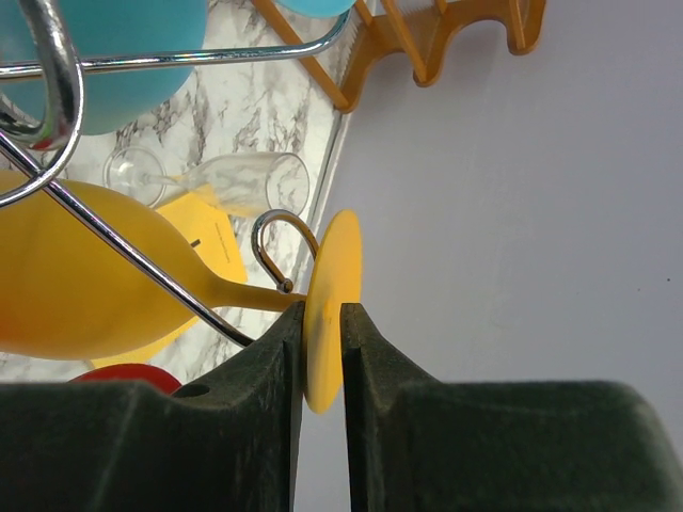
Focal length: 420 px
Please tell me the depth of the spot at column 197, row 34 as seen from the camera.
204 mm
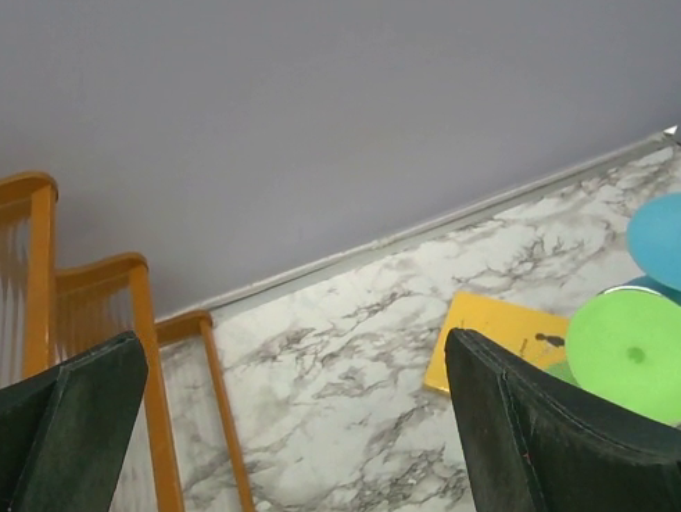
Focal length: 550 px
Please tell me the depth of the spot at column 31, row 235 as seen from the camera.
466 mm
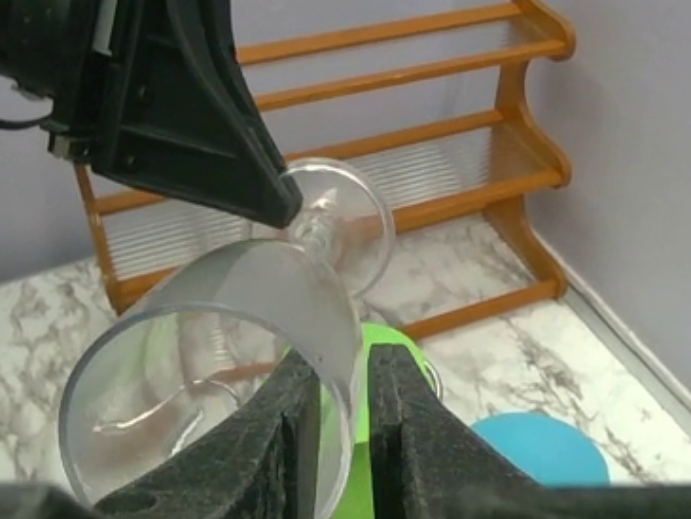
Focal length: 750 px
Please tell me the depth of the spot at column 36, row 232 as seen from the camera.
934 mm
